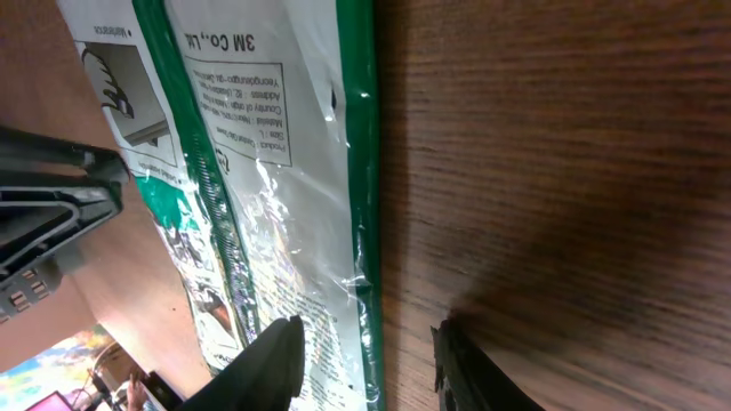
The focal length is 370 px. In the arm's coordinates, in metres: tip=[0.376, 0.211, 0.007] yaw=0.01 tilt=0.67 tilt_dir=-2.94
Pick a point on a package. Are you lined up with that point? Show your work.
Package: at (259, 64)
Spot straight below the gripper: (400, 299)
Gap right in the picture ~ -0.035 m
Gap up in the picture ~ 0.062 m
Picture right, in the arm's axes = (cos(yaw), sin(yaw)) = (cos(0.01), sin(0.01)) = (1.000, 0.010)
Picture up, in the arm's axes = (-sin(yaw), cos(yaw)) = (-0.010, 1.000)
Move = gap right * picture right + gap up * picture up = -0.035 * (1.000, 0.010) + 0.062 * (-0.010, 1.000) = (-0.036, 0.062) m
New position = tip + move = (0.376, 0.211) + (-0.036, 0.062) = (0.340, 0.273) m
Length of the move = sqrt((-0.036)**2 + 0.062**2) = 0.072 m
Lined up (within 0.02 m)? 0.072 >= 0.02, so no
